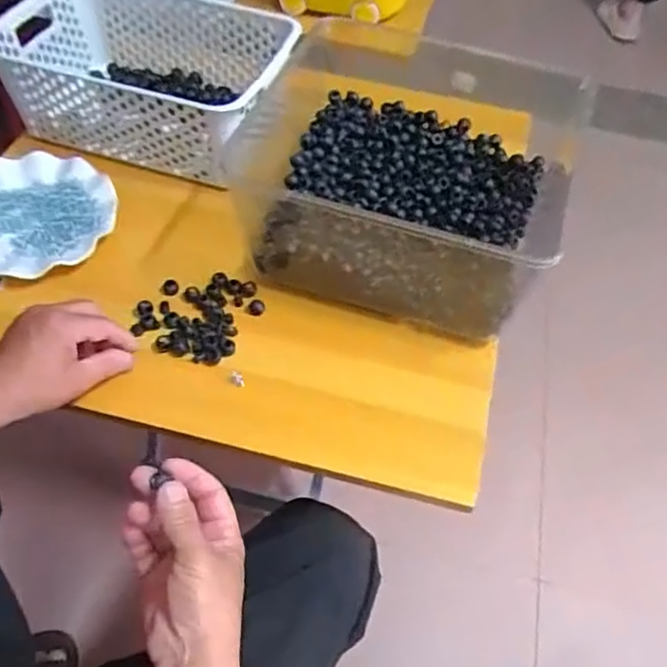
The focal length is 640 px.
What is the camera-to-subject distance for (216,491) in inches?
18.33

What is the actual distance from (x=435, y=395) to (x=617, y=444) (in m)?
0.86

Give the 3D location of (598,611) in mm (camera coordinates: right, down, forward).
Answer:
(514, 539, 1193)

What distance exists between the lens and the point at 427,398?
579mm

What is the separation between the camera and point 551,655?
3.951 feet

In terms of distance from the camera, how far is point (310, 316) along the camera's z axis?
2.099ft

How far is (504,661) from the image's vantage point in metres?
0.92

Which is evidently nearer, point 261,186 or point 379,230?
point 379,230

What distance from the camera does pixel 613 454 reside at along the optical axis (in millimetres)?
1272

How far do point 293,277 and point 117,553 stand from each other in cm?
53.3

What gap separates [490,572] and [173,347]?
639 millimetres

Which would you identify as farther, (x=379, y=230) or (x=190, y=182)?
(x=190, y=182)

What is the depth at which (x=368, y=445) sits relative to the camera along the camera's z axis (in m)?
0.55

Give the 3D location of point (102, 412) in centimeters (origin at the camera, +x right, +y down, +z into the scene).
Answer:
(-20.1, 6.9, 55.9)

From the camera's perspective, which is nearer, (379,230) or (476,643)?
(379,230)

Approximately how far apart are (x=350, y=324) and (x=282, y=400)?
0.11m

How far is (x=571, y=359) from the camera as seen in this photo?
129.6cm

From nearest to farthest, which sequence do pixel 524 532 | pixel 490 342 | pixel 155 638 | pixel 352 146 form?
1. pixel 155 638
2. pixel 490 342
3. pixel 352 146
4. pixel 524 532

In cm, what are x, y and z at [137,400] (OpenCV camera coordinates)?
(-17.4, 6.0, 56.7)

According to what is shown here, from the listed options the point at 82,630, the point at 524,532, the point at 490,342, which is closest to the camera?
the point at 490,342

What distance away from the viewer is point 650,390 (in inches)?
49.16

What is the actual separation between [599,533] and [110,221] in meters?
1.08

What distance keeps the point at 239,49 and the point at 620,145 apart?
3.454ft
